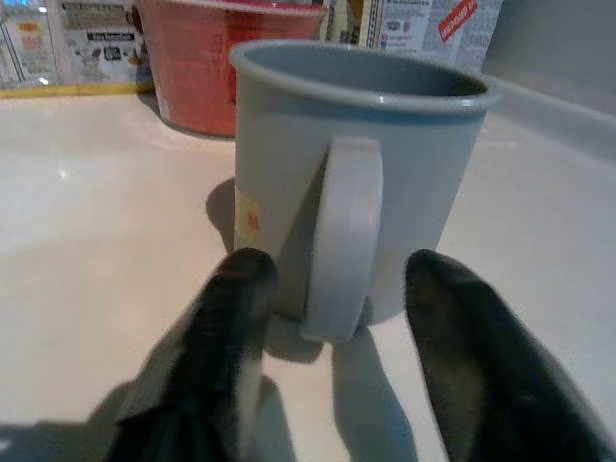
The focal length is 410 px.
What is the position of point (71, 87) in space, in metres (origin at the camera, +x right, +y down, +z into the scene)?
(-0.179, -0.109, 0.307)

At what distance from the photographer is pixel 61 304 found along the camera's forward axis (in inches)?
5.55

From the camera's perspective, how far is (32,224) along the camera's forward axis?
175 mm

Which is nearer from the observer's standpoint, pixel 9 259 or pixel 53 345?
pixel 53 345

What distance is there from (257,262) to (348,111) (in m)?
0.044

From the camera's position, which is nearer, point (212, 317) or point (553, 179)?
point (212, 317)

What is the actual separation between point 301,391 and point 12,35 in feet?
1.010

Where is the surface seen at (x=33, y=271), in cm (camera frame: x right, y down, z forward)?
(-10.3, 1.5, 15.2)

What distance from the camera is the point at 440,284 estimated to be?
0.087 m

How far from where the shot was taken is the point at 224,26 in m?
0.233

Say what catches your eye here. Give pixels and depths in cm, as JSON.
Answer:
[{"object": "handle", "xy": [342, 238], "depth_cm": 8.9}, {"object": "grey mug", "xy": [354, 182], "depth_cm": 9.5}]

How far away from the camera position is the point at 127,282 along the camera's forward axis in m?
0.153

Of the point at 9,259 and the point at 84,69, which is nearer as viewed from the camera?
the point at 9,259

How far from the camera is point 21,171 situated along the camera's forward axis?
21.1 cm

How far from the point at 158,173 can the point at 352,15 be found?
199 millimetres

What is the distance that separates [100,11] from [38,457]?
0.976ft

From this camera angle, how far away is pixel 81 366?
12.2 cm

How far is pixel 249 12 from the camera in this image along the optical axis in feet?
0.750
